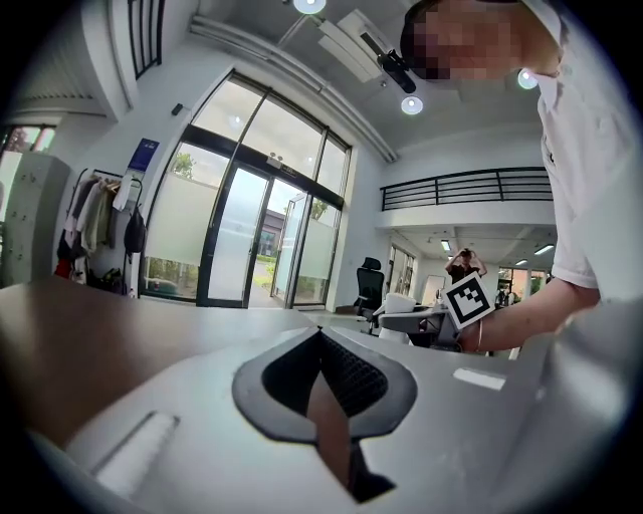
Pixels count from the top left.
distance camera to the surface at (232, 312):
0.52 metres
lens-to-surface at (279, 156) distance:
2.45 metres
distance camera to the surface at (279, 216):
2.95 metres
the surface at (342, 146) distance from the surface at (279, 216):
2.69 metres
